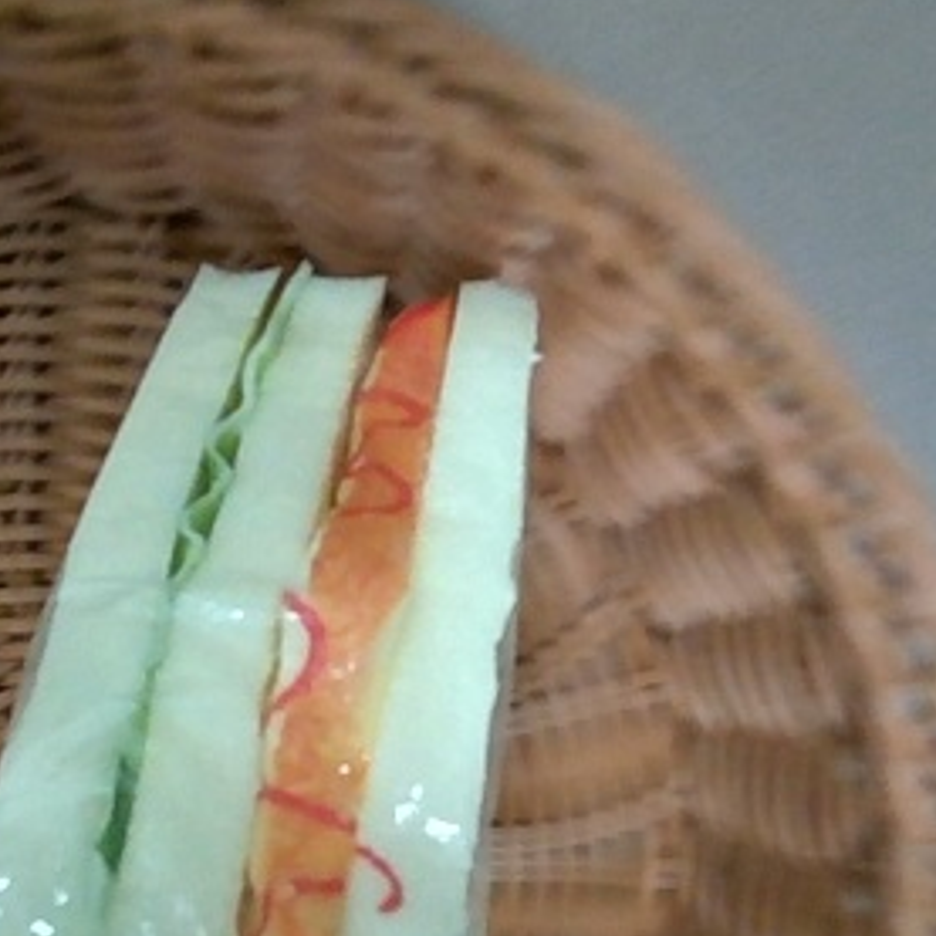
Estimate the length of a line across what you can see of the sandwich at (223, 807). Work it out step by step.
Physical size ≈ 4.6 cm
Endpoints: (0, 763), (474, 857)
Apparent size = √((474 - 0)² + (857 - 763)²) = 483 px
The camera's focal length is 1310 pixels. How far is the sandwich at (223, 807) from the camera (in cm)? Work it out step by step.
Depth = focal length × physical size / apparent size = 1310 × 4.6 / 483 = 12.5 cm
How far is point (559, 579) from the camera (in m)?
0.218
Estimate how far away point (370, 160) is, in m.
0.182
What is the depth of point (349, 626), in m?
0.134
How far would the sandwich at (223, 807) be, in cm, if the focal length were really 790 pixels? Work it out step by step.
Depth = focal length × physical size / apparent size = 790 × 4.6 / 483 = 7.5 cm
